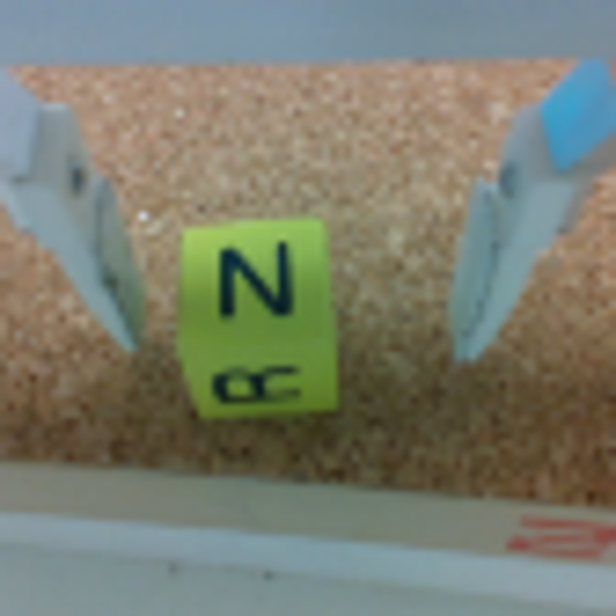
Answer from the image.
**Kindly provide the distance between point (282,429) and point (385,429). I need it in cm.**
2.6 centimeters

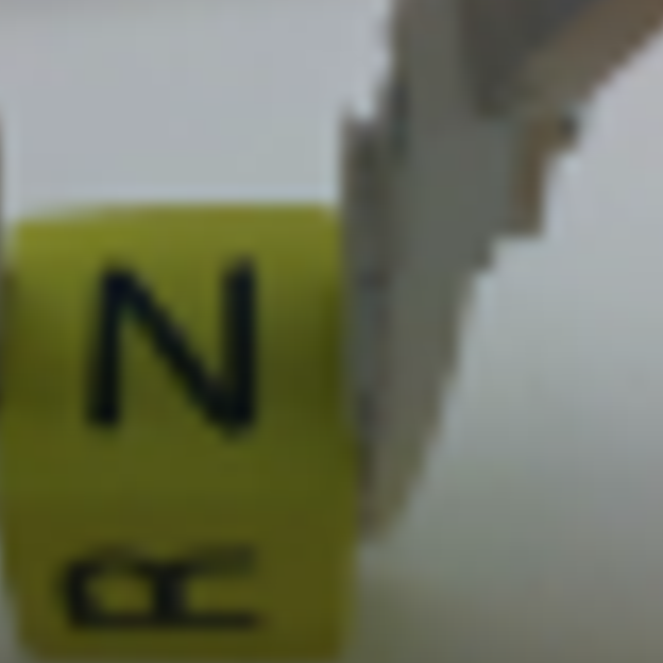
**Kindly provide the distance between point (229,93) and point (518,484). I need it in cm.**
7.1 centimeters

